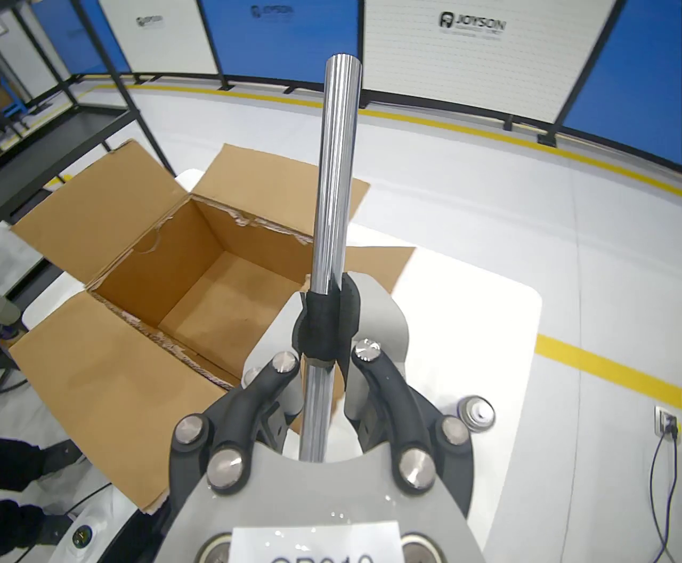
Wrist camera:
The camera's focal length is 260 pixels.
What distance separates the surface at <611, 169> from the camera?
Estimated at 159.2 centimeters.

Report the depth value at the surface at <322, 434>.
That's 13.3 centimeters.

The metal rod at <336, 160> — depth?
Estimated at 11.2 centimeters.

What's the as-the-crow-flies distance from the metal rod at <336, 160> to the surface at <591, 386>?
I get 133.5 centimeters.

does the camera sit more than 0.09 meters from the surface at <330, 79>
Yes

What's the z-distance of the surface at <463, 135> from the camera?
I'd say 187.7 centimeters.

